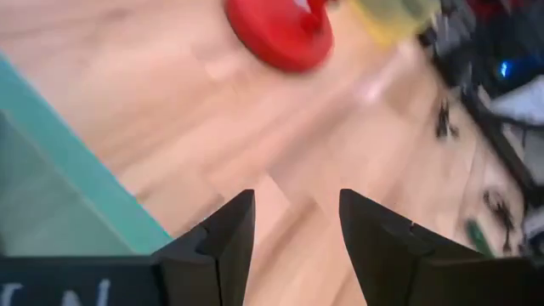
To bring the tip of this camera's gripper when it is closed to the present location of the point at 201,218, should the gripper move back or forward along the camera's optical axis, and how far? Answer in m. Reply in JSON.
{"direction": "forward", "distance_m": 0.106}

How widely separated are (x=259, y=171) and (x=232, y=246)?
0.191 m

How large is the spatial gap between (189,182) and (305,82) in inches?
7.58

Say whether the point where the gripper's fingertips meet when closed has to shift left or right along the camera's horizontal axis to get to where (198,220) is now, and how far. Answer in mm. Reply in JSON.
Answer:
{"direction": "left", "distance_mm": 69}

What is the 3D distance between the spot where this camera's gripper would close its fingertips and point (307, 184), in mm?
180

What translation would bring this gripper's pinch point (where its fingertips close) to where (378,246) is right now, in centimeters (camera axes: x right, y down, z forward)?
(1.8, 0.6, -3.5)

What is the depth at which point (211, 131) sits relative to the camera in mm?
246

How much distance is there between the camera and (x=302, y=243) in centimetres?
26.0

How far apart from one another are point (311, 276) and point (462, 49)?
57.9 cm

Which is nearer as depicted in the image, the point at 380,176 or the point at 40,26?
the point at 40,26

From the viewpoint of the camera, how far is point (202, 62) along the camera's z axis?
0.264 m

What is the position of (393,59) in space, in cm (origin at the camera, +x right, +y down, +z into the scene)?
(21.5, -17.4, 49.4)

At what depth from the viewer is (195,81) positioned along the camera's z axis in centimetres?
25.3

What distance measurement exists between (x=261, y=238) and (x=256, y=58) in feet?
0.629

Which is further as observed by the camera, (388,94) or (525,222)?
(525,222)

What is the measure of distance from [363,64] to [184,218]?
35.8cm

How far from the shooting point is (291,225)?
260mm

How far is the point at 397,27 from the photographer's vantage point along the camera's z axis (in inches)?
17.85

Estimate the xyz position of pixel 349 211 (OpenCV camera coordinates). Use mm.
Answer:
(26, 19, 94)

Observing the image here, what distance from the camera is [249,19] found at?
0.286m

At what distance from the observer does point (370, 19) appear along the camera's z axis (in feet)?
1.545

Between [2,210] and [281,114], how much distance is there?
23.0 cm

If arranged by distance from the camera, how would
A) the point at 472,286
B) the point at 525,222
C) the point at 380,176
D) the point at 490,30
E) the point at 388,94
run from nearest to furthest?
the point at 472,286, the point at 380,176, the point at 388,94, the point at 490,30, the point at 525,222

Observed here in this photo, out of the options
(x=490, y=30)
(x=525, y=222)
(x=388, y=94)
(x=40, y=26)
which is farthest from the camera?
(x=525, y=222)

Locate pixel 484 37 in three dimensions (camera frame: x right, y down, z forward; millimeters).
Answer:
(412, -230, 532)

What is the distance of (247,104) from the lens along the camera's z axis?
27.8 centimetres

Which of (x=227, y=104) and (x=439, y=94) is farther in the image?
(x=439, y=94)
